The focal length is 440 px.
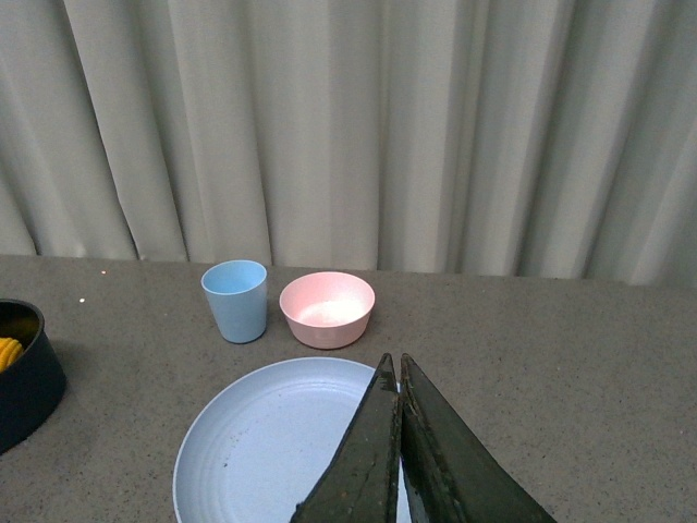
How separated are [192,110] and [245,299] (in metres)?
0.269

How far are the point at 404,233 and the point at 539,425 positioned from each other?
1.120 feet

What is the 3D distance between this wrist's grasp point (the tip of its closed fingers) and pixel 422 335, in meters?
0.460

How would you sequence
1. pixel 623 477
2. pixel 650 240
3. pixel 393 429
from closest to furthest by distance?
pixel 393 429 → pixel 623 477 → pixel 650 240

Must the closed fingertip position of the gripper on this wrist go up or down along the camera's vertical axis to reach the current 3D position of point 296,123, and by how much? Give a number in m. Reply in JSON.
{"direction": "up", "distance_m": 0.217}

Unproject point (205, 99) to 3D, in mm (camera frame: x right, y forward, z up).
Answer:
(-187, 562, 217)

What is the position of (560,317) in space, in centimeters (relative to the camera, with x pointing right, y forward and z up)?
(28.2, 57.7, -6.8)

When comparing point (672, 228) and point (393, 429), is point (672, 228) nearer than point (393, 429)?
No

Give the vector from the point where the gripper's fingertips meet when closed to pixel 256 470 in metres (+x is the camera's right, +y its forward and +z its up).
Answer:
(-0.088, 0.275, -0.154)

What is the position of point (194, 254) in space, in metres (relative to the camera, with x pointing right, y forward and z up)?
(-0.259, 0.724, 0.021)

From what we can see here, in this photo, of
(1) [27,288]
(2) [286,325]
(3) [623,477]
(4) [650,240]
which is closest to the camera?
(3) [623,477]

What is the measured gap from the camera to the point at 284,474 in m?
0.370

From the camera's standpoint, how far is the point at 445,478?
65 millimetres

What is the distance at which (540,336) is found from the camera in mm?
543

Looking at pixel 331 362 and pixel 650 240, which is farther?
pixel 650 240

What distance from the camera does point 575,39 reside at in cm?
54.2

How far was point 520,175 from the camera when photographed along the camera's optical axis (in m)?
0.600

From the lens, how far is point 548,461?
1.281 ft

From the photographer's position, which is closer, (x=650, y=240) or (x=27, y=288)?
(x=650, y=240)

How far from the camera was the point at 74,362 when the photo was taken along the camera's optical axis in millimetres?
515

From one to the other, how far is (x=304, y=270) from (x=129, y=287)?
265 millimetres

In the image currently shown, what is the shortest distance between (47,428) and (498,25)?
2.238 feet

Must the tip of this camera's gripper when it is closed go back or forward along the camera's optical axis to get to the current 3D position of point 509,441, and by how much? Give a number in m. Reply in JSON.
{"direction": "forward", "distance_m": 0.308}

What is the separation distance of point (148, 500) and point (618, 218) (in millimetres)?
697

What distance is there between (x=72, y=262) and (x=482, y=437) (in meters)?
0.687

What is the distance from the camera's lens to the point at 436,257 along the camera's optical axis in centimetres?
67.6

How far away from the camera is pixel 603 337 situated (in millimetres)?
540
